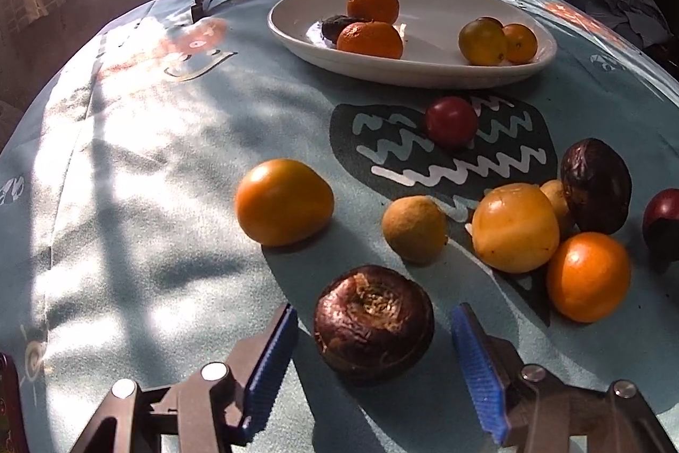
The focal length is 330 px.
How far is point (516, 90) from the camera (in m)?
0.226
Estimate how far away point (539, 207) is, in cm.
12.1
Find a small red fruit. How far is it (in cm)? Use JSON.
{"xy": [450, 117], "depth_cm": 17.0}
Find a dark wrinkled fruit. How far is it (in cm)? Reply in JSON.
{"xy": [373, 328], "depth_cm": 10.1}
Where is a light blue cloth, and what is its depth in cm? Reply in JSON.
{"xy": [108, 253], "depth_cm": 13.4}
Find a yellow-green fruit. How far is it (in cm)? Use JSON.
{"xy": [414, 229], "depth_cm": 12.7}
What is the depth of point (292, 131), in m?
0.189
